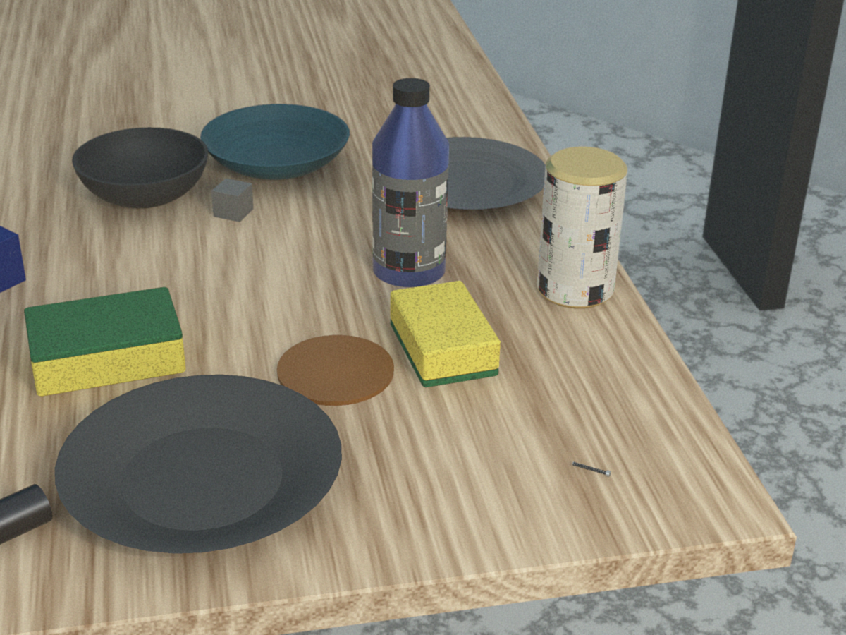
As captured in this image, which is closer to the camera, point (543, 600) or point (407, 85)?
point (407, 85)

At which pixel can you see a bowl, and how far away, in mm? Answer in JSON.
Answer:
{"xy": [275, 140], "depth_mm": 1356}

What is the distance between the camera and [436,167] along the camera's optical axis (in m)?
1.072

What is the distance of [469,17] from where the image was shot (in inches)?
152.35

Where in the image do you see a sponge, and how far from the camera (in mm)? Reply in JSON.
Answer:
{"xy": [103, 341], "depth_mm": 980}

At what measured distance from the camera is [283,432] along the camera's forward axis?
935mm

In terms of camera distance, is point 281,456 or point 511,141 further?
point 511,141

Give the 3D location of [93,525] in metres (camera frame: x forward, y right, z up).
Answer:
(0.831, -0.209, -0.132)

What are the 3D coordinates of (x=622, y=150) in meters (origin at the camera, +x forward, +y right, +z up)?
(3.563, 0.544, 0.454)

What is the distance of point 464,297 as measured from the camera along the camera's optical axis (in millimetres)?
1050

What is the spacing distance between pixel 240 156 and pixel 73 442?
494mm

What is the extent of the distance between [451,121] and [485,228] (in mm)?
242

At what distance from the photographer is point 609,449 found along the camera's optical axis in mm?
940

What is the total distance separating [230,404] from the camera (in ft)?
3.143

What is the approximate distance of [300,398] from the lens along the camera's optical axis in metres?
0.949

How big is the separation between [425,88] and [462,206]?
19.0 centimetres

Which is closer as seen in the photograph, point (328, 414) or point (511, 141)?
point (328, 414)

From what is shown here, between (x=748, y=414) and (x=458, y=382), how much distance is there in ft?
5.490

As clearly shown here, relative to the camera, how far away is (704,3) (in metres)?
3.381
